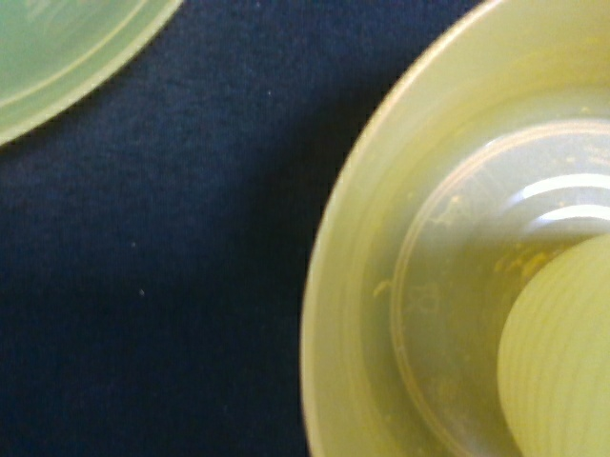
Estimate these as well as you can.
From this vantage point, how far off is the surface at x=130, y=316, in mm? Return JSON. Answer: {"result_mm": 129}
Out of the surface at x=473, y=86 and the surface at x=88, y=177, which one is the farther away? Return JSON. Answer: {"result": "surface at x=88, y=177"}
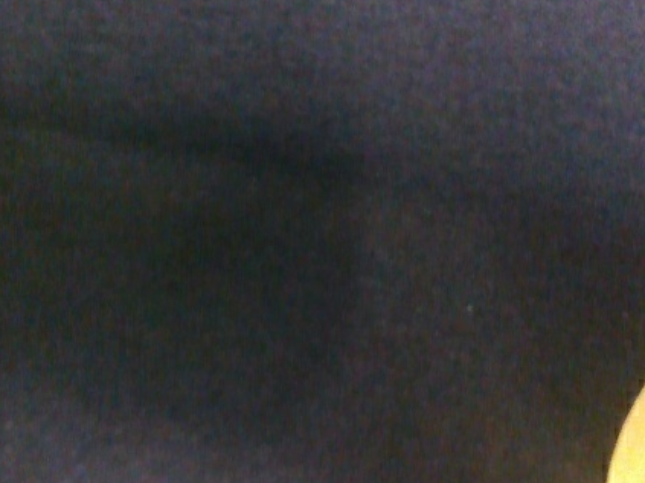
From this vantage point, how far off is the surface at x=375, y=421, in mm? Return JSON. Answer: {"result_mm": 129}
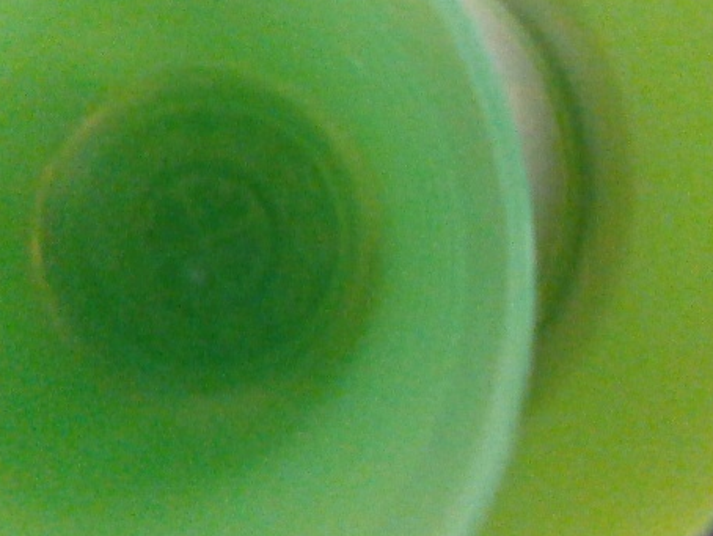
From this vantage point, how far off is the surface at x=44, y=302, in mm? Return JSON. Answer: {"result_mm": 145}
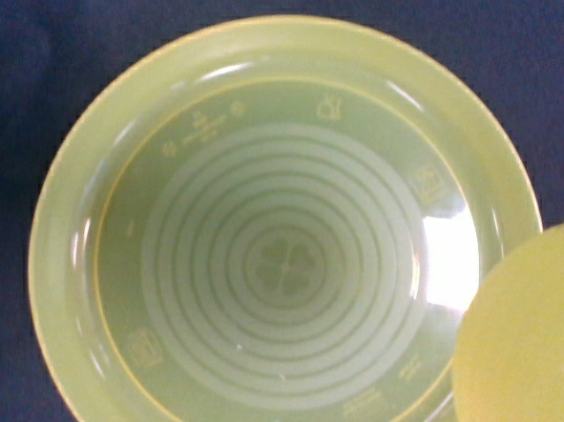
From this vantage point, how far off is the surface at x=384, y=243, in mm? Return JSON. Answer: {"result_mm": 227}
